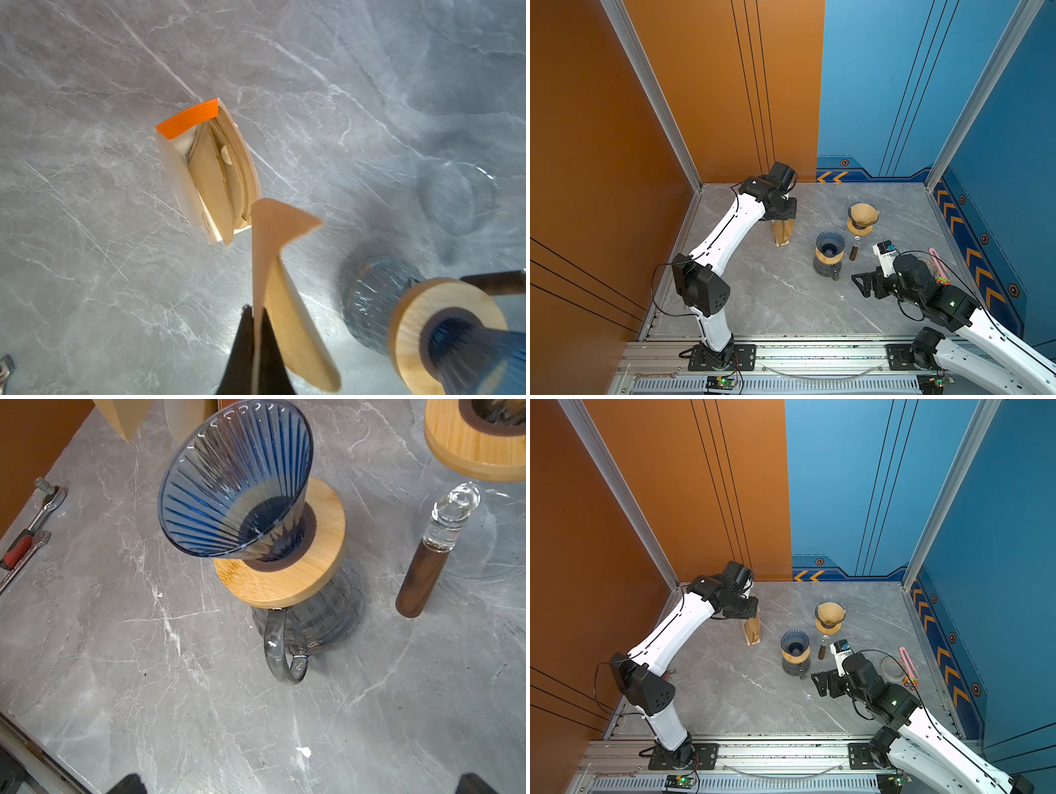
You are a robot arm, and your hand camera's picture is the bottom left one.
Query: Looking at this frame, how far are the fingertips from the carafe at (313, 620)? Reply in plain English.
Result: From the fingertips, the distance to the carafe at (313, 620) comes to 6.2 in.
